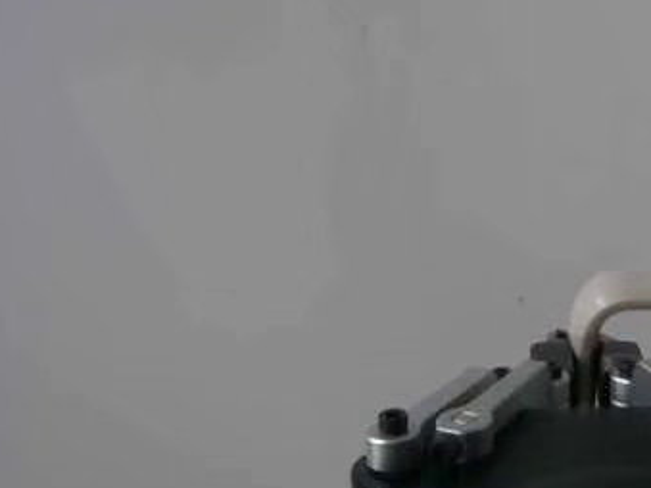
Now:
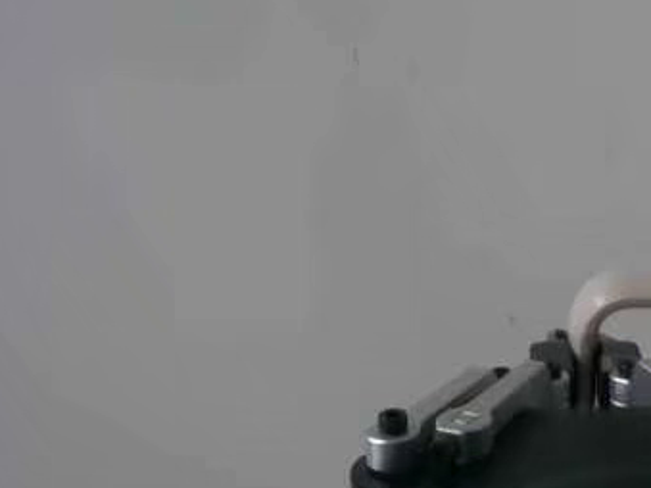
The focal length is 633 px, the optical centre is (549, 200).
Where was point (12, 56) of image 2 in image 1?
[22, 39]
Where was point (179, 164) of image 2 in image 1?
[190, 147]
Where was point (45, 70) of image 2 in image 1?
[55, 52]
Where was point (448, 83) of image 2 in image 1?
[460, 66]
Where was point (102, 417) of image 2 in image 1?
[113, 401]
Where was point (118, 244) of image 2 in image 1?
[128, 228]
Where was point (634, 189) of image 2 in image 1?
[646, 172]
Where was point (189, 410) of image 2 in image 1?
[200, 393]
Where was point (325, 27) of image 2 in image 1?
[336, 10]
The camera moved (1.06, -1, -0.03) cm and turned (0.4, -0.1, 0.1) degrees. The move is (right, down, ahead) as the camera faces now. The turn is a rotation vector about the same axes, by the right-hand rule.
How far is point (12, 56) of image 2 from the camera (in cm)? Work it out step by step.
Match in image 1: (22, 39)
Lens distortion: too large to triangulate
Estimated depth ≈ 53.6 cm
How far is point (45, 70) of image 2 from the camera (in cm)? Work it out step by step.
Match in image 1: (55, 52)
Lens distortion: too large to triangulate
Estimated depth ≈ 53.6 cm
